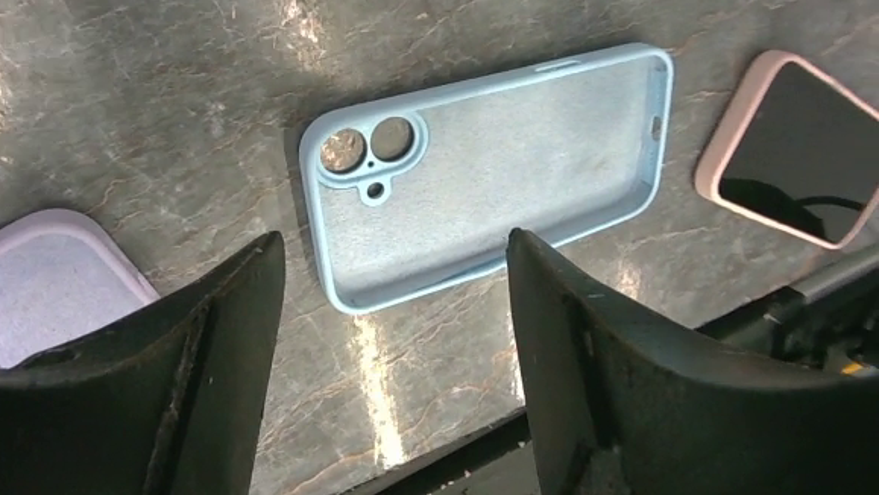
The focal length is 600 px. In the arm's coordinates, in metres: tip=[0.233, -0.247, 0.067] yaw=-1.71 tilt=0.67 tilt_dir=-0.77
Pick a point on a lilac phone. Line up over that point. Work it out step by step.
Lilac phone: at (14, 292)
Where the gripper would land: (324, 175)
Offset right in the picture ~ -0.093 m
Offset up in the picture ~ -0.019 m
Picture right, in the arm's axes = (cos(yaw), sin(yaw)) = (cos(-1.71), sin(-1.71)) = (-0.139, -0.990)
Picture up, in the arm's axes = (-sin(yaw), cos(yaw)) = (0.990, -0.139)
Move = offset right * picture right + offset up * picture up = -0.093 * (-0.139, -0.990) + (-0.019) * (0.990, -0.139) = (-0.006, 0.095) m
New position = tip + move = (0.233, -0.247) + (-0.006, 0.095) = (0.227, -0.152) m
Length of the move = sqrt((-0.006)**2 + 0.095**2) = 0.095 m
Lined up before moving (within 0.02 m)? 0.095 >= 0.02, so no
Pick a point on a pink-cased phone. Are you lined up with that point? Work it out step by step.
Pink-cased phone: at (805, 152)
Where the gripper would land: (324, 175)
Offset right in the picture ~ 0.249 m
Offset up in the picture ~ -0.027 m (measured parallel to the ground, though from here the point appears above the landing spot)
Picture right, in the arm's axes = (cos(yaw), sin(yaw)) = (cos(-1.71), sin(-1.71)) = (-0.139, -0.990)
Picture up, in the arm's axes = (-sin(yaw), cos(yaw)) = (0.990, -0.139)
Move = offset right * picture right + offset up * picture up = 0.249 * (-0.139, -0.990) + (-0.027) * (0.990, -0.139) = (-0.061, -0.243) m
New position = tip + move = (0.233, -0.247) + (-0.061, -0.243) = (0.172, -0.490) m
Length of the move = sqrt((-0.061)**2 + (-0.243)**2) = 0.251 m
Lined up (within 0.02 m)? 0.251 >= 0.02, so no
